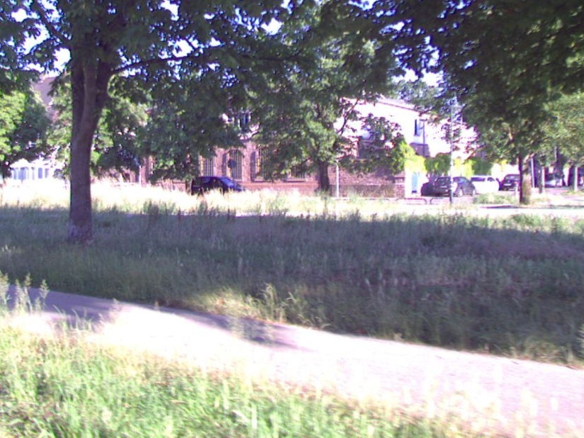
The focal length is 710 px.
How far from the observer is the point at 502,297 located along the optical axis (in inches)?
283

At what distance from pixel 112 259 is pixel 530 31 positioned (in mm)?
6534

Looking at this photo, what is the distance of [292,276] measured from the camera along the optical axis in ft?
28.3

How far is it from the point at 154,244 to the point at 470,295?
647cm

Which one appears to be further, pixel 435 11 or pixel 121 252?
pixel 121 252

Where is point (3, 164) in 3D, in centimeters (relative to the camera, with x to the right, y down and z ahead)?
(-2325, -426, 5453)

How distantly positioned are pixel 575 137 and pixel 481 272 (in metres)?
26.7

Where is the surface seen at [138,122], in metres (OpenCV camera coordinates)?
(-3.16, -1.92, 14.18)

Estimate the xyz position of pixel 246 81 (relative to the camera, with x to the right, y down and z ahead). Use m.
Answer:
(-0.74, -2.13, 11.26)

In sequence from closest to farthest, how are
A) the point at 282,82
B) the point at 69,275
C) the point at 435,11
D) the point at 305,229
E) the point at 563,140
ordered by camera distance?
1. the point at 435,11
2. the point at 69,275
3. the point at 282,82
4. the point at 305,229
5. the point at 563,140

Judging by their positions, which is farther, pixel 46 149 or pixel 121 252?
pixel 46 149

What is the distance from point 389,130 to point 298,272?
2806cm

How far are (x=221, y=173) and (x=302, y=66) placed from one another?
46.4 metres

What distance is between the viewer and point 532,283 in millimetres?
7779

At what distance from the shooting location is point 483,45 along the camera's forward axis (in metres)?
9.15

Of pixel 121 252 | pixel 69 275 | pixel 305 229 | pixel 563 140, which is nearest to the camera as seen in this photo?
pixel 69 275

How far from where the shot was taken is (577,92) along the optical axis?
1146 cm

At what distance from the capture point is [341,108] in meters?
12.7

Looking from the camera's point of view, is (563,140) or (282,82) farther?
(563,140)

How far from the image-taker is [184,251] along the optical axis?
10743mm

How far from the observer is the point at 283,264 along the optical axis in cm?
933

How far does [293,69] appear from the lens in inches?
493

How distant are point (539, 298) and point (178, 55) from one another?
762cm
